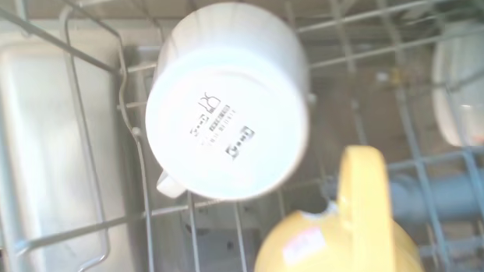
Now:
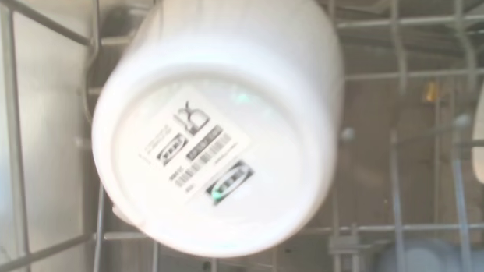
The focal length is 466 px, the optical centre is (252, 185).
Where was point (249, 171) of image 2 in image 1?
[252, 132]
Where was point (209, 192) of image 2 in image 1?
[227, 151]
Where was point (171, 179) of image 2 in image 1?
[201, 145]
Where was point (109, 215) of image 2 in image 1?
[152, 202]
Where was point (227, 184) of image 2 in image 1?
[239, 144]
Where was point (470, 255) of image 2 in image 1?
[428, 182]
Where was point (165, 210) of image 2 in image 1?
[199, 171]
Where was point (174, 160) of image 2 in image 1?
[201, 132]
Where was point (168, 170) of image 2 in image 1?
[199, 139]
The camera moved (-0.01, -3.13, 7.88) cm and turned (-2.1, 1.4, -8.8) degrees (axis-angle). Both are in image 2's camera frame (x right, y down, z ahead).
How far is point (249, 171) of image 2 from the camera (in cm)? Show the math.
Same point in image 1: (252, 132)
Lens distortion: small
With the camera's turn undone = (252, 132) rotated by (2.1, -1.4, 8.8) degrees = (250, 114)
Disparity in y = 114 − 171 = -57 px
Pixels from centre = 114 − 185 = -71 px
Depth = (focal length × move down − pixels from centre × move ahead) / disparity = (466 × (-3.13) − (-71) × 7.88) / (-57) = (-1458.58 − (-559.48)) / (-57) = -899.1 / (-57) = 15.8 cm
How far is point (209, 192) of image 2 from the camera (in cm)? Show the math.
Same point in image 1: (227, 151)
Lens distortion: small
With the camera's turn undone = (227, 151) rotated by (2.1, -1.4, 8.8) degrees = (222, 129)
Disparity in y = 129 − 192 = -63 px
Pixels from centre = 129 − 185 = -56 px
Depth = (focal length × move down − pixels from centre × move ahead) / disparity = (466 × (-3.13) − (-56) × 7.88) / (-63) = (-1458.58 − (-441.28)) / (-63) = -1017.3 / (-63) = 16.1 cm
